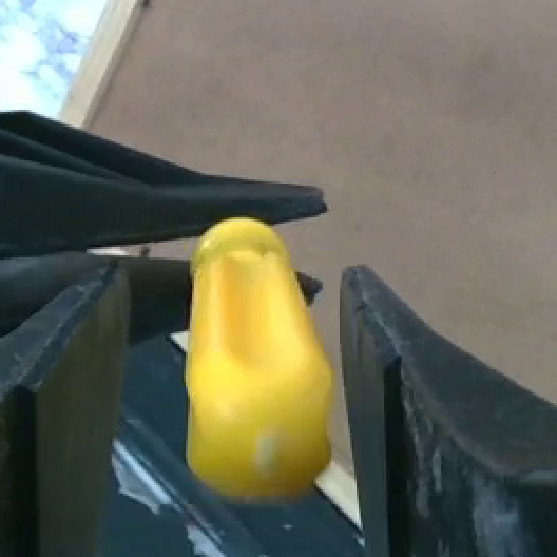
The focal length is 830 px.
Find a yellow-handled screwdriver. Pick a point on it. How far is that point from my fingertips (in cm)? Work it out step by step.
Where the fingertips would meet: pixel (229, 281), depth ~ 14.9 cm
Yellow-handled screwdriver: pixel (258, 368), depth ~ 10.0 cm
Forward = object depth - fingertip depth = 10.0 - 14.9 = -4.9 cm
Right of the fingertips ~ 0.5 cm
Down from the fingertips ~ 0.4 cm
Distance = sqrt(forward**2 + right**2 + down**2) = sqrt((-4.9)**2 + 0.5**2 + 0.4**2) = 4.9 cm
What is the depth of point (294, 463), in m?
0.09
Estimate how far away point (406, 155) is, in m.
0.30
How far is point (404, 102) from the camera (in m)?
0.30
